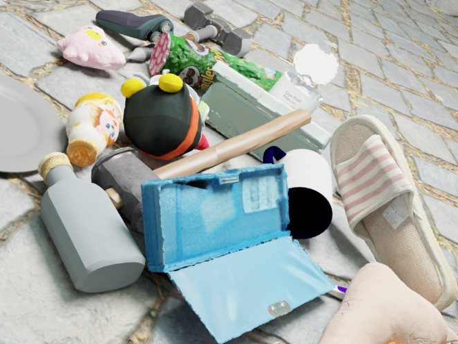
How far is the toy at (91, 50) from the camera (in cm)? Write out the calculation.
Edges: (58, 48), (119, 48)
Actual span across the line of sight: about 9.1 cm
Span in pixels = 119 - 58 = 61 px
Focal length: about 640 px
Distance from the camera = focal length * actual span / span in pixels = 640 * 9.1 / 61 = 95.5 cm
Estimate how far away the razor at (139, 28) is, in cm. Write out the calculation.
Edges: (95, 21), (173, 29)
Actual span across the line of sight: about 13.2 cm
Span in pixels = sqrt((173 - 95)^2 + (29 - 21)^2) = 78 px
Distance from the camera = focal length * actual span / span in pixels = 640 * 13.2 / 78 = 108.3 cm
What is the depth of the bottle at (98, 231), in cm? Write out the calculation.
Edges: (49, 153), (117, 289)
Actual span across the line of sight: about 15.3 cm
Span in pixels = sqrt((117 - 49)^2 + (289 - 153)^2) = 152 px
Distance from the camera = focal length * actual span / span in pixels = 640 * 15.3 / 152 = 64.4 cm
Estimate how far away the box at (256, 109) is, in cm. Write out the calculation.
Edges: (213, 70), (328, 143)
Actual span across the line of sight: about 20.0 cm
Span in pixels = sqrt((328 - 213)^2 + (143 - 70)^2) = 136 px
Distance from the camera = focal length * actual span / span in pixels = 640 * 20.0 / 136 = 94.1 cm
